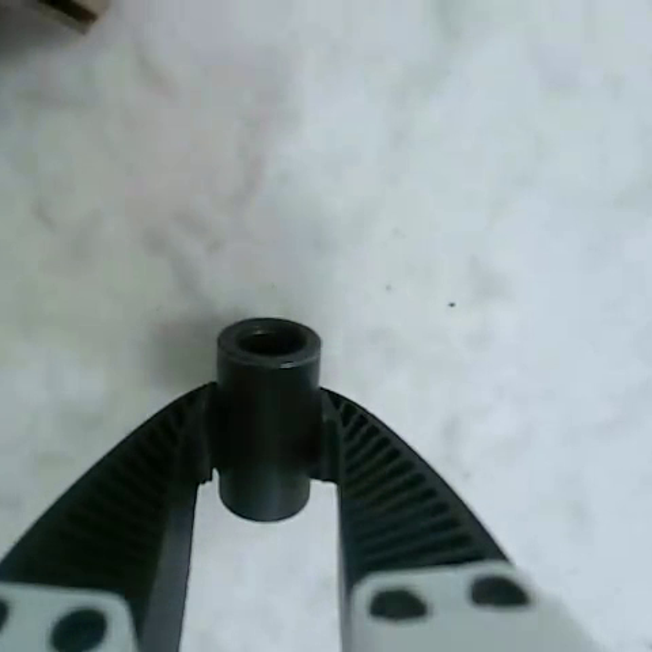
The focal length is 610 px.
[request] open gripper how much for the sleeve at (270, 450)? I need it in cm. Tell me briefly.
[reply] Side to side, the width of the sleeve at (270, 450) is about 2.0 cm.
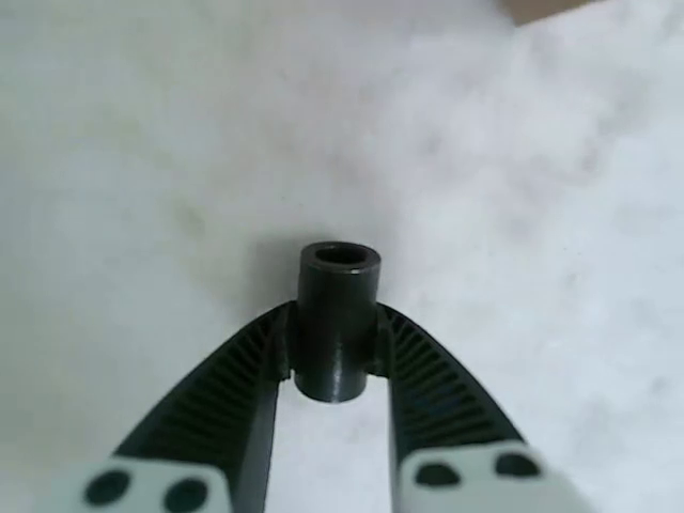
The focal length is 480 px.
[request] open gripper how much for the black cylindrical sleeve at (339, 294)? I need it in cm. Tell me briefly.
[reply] Side to side, the width of the black cylindrical sleeve at (339, 294) is about 1.9 cm.
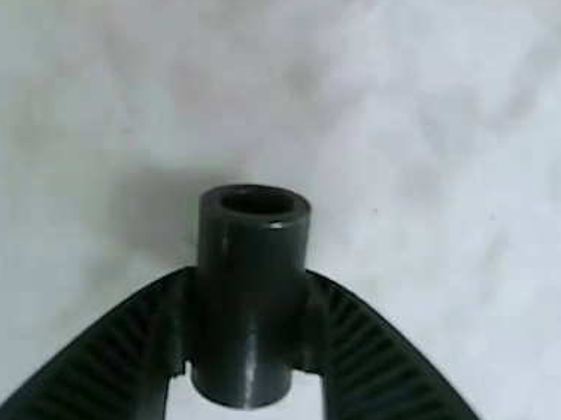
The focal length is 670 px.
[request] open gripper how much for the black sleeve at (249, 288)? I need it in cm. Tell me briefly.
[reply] Side to side, the width of the black sleeve at (249, 288) is about 1.8 cm.
